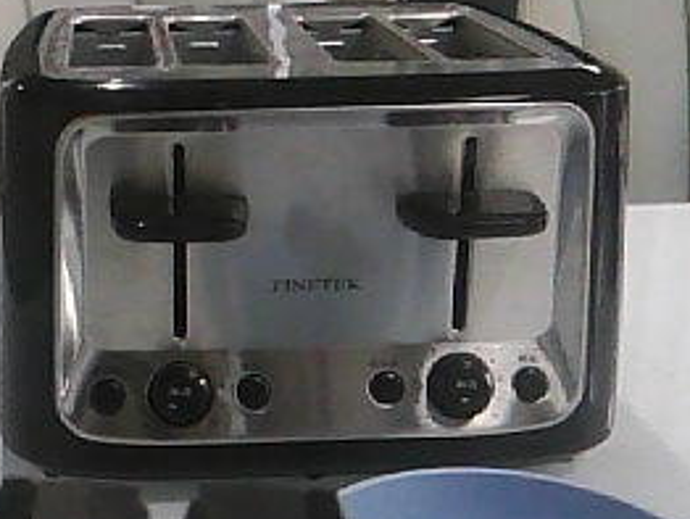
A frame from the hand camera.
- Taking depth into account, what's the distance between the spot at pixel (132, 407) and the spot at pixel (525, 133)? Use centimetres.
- 19.1 centimetres
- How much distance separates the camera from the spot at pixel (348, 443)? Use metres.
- 0.540 metres
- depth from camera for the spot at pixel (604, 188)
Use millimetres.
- 537 millimetres
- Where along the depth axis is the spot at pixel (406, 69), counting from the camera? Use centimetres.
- 51.9 centimetres
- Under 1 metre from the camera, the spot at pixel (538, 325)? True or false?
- True
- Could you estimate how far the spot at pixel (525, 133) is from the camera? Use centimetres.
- 52.5 centimetres
